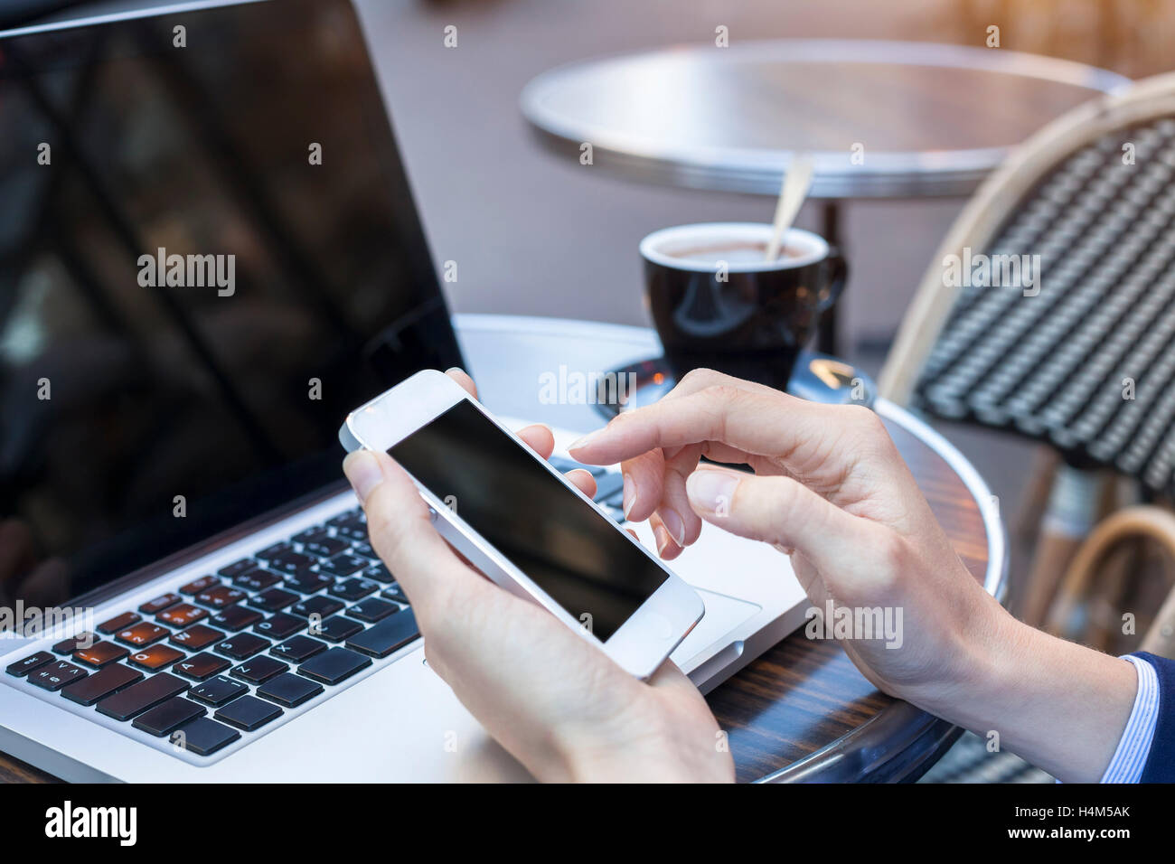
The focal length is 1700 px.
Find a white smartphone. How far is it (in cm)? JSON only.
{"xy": [525, 522], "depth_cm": 56.7}
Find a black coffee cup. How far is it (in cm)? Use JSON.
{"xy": [739, 295], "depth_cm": 75.8}
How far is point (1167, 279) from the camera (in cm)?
101.6
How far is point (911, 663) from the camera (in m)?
0.574
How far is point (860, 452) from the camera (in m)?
0.605
